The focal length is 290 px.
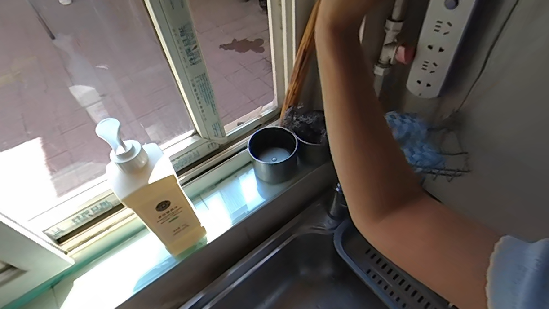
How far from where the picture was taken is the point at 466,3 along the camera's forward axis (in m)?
0.387

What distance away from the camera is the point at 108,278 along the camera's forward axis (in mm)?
527

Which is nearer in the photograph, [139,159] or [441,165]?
[139,159]

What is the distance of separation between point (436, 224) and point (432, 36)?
31.5cm

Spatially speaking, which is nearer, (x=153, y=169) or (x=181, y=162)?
(x=153, y=169)

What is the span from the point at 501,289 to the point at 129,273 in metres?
0.554

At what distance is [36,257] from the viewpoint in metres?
0.454

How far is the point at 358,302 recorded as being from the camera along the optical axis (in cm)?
74.1

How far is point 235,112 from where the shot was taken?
8.535 feet

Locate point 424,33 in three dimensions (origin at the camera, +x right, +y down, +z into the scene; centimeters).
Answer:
(23.4, -18.8, 45.2)

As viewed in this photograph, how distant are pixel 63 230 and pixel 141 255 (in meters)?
0.149

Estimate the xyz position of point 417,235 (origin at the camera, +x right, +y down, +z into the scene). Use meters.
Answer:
(0.136, 0.076, 0.275)

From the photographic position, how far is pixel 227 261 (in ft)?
2.111

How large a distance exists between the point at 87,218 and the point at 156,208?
0.224 m

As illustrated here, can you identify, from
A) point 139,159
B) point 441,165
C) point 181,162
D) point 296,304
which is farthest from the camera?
point 296,304

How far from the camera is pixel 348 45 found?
0.858 ft

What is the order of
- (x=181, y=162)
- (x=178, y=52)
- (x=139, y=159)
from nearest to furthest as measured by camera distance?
(x=139, y=159) → (x=178, y=52) → (x=181, y=162)

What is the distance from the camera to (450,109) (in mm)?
502

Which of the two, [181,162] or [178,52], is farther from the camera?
[181,162]

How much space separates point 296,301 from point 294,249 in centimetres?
13.1

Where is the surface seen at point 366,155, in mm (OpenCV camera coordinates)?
(92, 1, 290)

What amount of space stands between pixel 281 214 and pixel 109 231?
1.111 feet

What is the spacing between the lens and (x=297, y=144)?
0.600m
